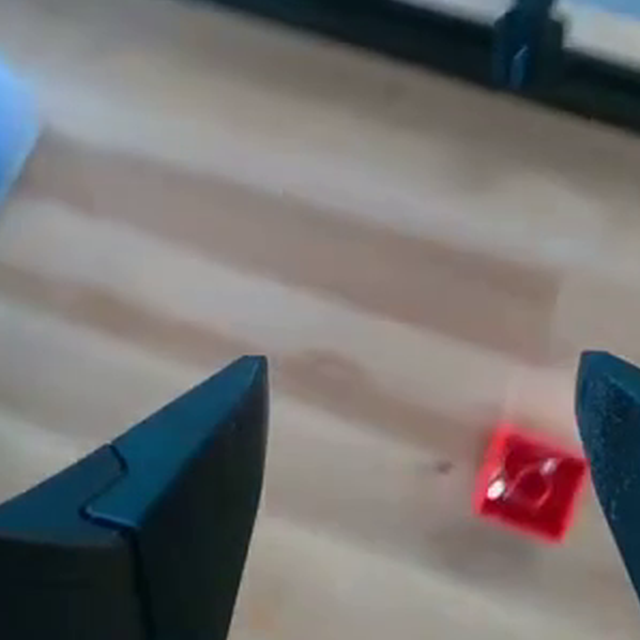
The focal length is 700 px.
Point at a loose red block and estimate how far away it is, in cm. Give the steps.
Location: (527, 480)
Opposite edges: (480, 463), (579, 498)
Span in pixels = sqrt((579 - 480)^2 + (498 - 463)^2) = 105 px
Physical span ≈ 3.7 cm
Distance = focal length * physical span / span in pixels = 700 * 3.7 / 105 = 24.7 cm
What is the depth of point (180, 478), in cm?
6.9
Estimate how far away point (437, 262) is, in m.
0.279
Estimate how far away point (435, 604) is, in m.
0.270
